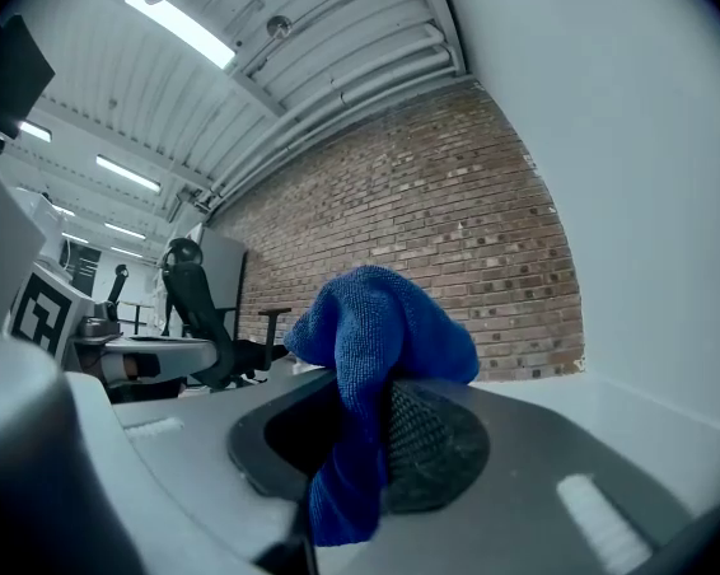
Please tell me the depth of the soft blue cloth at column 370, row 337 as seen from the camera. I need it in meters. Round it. 0.09 m
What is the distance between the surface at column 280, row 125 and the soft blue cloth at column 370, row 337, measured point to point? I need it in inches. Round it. 85 in
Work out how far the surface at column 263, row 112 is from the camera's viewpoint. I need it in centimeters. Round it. 133 cm
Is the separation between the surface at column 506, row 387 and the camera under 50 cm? No
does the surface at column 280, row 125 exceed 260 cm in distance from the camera No
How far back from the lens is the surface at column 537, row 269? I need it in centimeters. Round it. 68 cm
